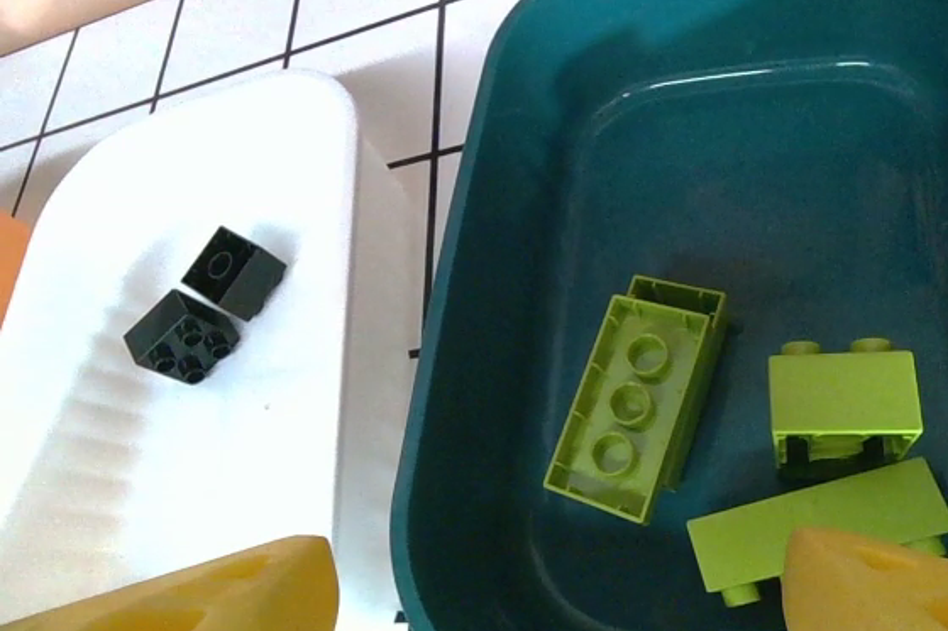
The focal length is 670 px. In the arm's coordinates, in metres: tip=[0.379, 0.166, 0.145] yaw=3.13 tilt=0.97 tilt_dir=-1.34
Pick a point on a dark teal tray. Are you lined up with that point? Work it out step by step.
Dark teal tray: at (813, 10)
Going straight down, the gripper lands at: (695, 612)
Gap right in the picture ≈ 0.069 m
Gap up in the picture ≈ 0.194 m
Picture right, in the arm's axes = (cos(yaw), sin(yaw)) = (cos(3.13), sin(3.13)) = (-1.000, 0.012)
Picture up, in the arm's axes = (-sin(yaw), cos(yaw)) = (-0.012, -1.000)
Move = gap right × picture right + gap up × picture up = 0.069 × (-1.000, 0.012) + 0.194 × (-0.012, -1.000) = (-0.071, -0.193) m
Goal = tip + move = (0.379, 0.166) + (-0.071, -0.193) = (0.308, -0.027) m
Distance to move = √((-0.071)² + (-0.193)²) = 0.206 m
Lined up (within 0.02 m)? 0.206 ≥ 0.02, so no
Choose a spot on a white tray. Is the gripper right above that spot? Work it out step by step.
White tray: at (102, 417)
Going straight down, the gripper lands at: (695, 612)
Gap right in the picture ≈ -0.247 m
Gap up in the picture ≈ 0.084 m
Picture right, in the arm's axes = (cos(yaw), sin(yaw)) = (cos(3.13), sin(3.13)) = (-1.000, 0.012)
Picture up, in the arm's axes = (-sin(yaw), cos(yaw)) = (-0.012, -1.000)
Move = gap right × picture right + gap up × picture up = -0.247 × (-1.000, 0.012) + 0.084 × (-0.012, -1.000) = (0.246, -0.087) m
Goal = tip + move = (0.379, 0.166) + (0.246, -0.087) = (0.625, 0.079) m
Distance to move = √(0.246² + (-0.087)²) = 0.261 m
Lined up (within 0.02 m)? 0.261 ≥ 0.02, so no
